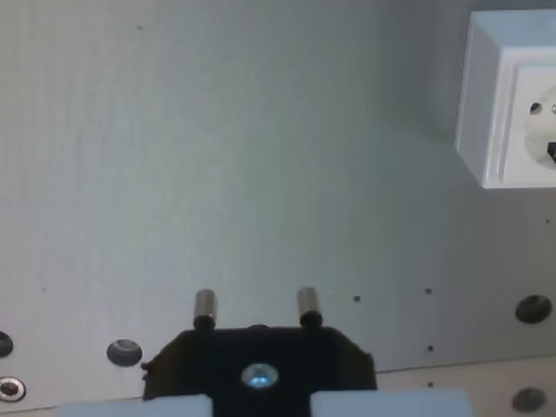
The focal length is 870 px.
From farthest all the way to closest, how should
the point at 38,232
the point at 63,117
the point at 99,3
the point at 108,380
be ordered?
the point at 108,380, the point at 38,232, the point at 63,117, the point at 99,3

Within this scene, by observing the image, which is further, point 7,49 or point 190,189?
point 190,189

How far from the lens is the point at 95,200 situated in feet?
1.338

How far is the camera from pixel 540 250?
1.429ft

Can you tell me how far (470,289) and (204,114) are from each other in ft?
0.538

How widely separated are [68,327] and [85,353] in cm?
1.8

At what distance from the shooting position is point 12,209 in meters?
0.408

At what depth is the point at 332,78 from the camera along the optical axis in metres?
0.384

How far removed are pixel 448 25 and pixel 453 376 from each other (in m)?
0.194

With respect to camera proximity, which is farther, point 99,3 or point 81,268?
point 81,268

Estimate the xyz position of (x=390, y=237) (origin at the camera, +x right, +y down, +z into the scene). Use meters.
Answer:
(0.055, 0.014, 0.427)

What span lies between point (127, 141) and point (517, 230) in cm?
19.3

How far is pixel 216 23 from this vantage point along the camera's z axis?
369 mm

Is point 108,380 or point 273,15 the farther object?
point 108,380

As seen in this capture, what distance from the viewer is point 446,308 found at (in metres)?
0.450

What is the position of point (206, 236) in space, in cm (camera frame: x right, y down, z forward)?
(-3.5, 1.4, 42.1)

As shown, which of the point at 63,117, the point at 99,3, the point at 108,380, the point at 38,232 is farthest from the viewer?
the point at 108,380

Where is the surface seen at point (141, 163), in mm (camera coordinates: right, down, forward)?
(-63, -21, 399)

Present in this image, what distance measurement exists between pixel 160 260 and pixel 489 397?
195 millimetres

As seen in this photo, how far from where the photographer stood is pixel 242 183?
0.407 m

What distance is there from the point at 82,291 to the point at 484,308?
0.204 metres

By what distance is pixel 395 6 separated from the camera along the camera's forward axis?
1.216 ft

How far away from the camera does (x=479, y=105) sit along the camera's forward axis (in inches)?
14.28
